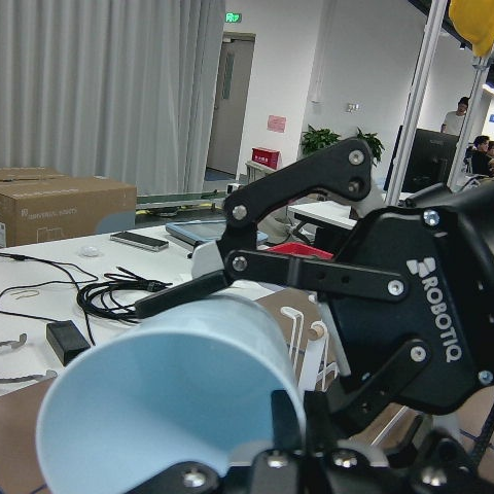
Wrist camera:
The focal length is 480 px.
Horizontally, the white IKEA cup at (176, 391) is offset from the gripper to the left.
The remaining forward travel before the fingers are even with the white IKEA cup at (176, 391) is 4.1 centimeters.
